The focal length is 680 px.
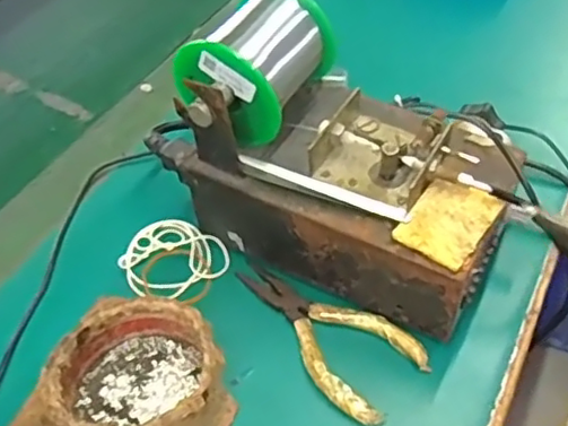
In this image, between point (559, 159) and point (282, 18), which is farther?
point (559, 159)

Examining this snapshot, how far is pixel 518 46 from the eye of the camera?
622mm

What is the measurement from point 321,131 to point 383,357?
0.137 meters

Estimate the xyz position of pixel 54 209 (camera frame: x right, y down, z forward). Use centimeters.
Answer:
(-15.2, -0.2, 48.4)

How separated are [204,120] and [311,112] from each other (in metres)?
0.090

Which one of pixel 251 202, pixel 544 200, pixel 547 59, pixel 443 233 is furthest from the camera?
pixel 547 59

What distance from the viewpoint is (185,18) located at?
64.0 cm

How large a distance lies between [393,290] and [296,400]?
8.2cm

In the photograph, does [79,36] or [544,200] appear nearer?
[544,200]

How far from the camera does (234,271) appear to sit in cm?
44.4

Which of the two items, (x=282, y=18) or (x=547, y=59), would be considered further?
(x=547, y=59)

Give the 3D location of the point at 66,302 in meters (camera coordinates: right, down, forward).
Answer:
(-0.129, 0.054, 0.433)

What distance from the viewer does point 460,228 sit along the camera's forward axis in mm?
364

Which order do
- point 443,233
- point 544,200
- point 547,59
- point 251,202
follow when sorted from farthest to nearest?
point 547,59 → point 544,200 → point 251,202 → point 443,233

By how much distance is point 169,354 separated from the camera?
0.404 meters

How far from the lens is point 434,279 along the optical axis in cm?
36.0

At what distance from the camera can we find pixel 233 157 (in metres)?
0.392

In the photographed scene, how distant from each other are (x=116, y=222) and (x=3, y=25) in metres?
0.294

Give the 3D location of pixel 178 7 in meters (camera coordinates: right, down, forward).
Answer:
(-0.095, -0.192, 0.654)

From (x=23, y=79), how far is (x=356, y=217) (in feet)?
1.141

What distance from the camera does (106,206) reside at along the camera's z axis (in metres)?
0.481

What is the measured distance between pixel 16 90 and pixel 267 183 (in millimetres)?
286

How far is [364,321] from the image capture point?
0.407m
